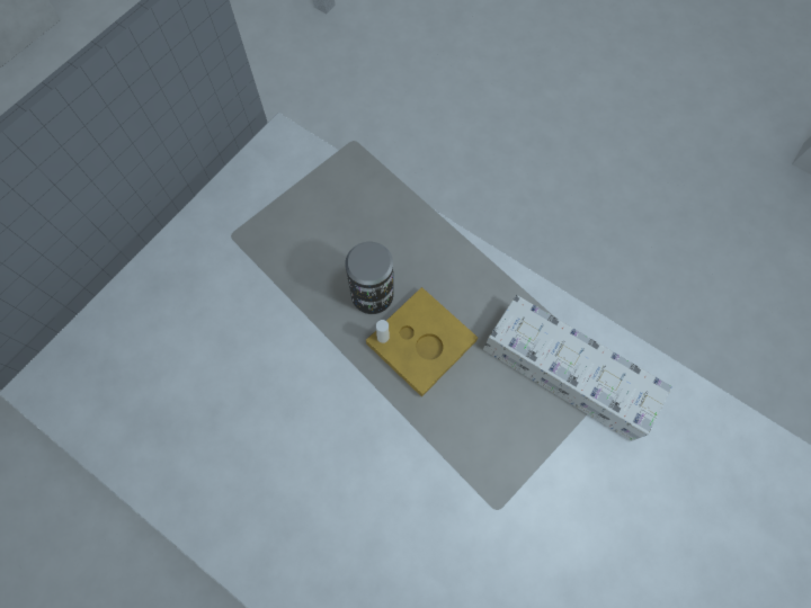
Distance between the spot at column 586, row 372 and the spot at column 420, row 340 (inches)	9.5
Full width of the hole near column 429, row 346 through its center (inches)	1.6
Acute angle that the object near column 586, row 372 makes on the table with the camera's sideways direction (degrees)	33
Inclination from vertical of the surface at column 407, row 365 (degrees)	90
